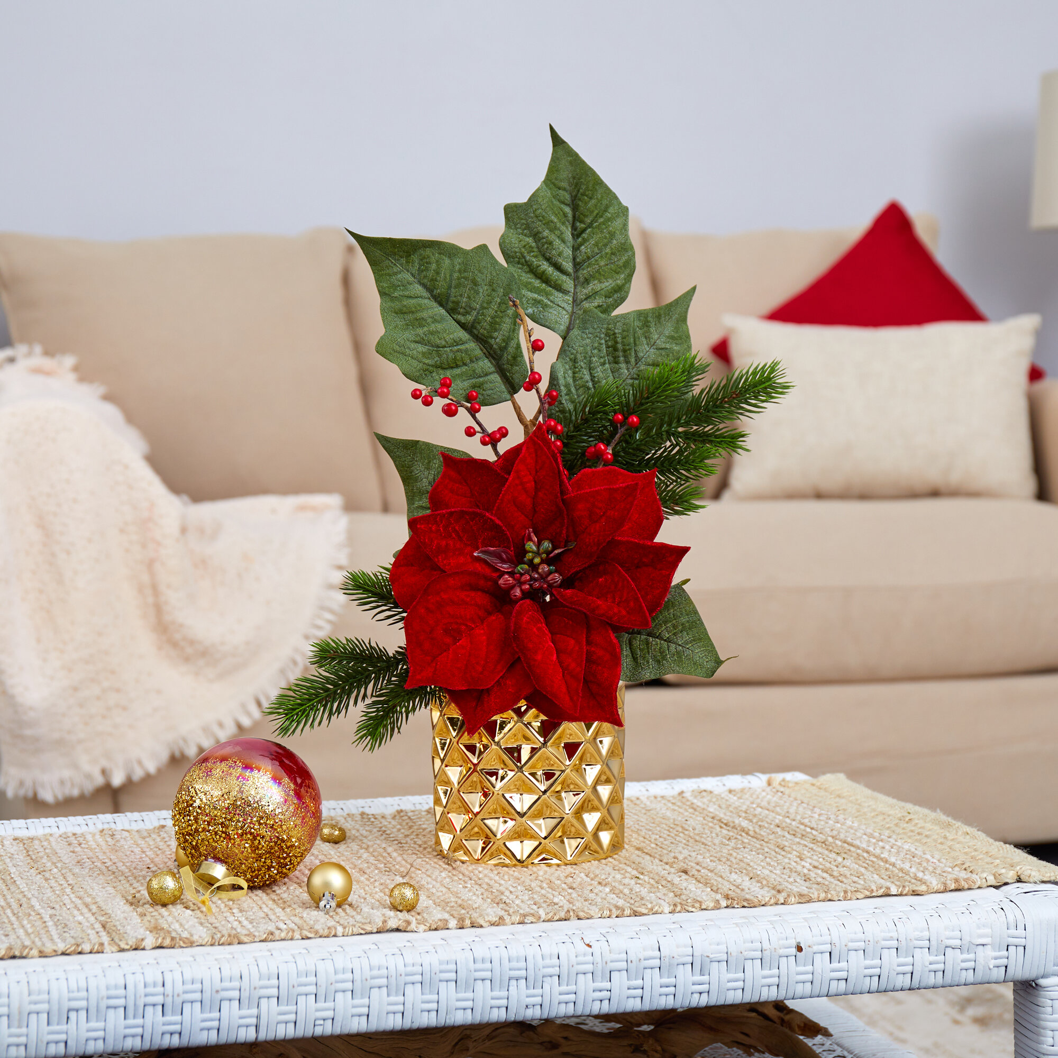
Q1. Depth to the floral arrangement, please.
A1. ~113.2 cm

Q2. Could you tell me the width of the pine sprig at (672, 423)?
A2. ~10.0 cm

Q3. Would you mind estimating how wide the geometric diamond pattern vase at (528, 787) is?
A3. ~12.2 cm

